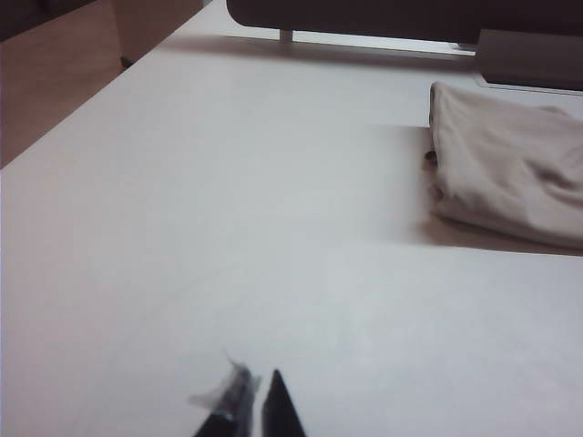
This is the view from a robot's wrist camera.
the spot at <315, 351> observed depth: 24 cm
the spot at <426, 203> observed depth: 36 cm
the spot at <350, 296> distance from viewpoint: 27 cm
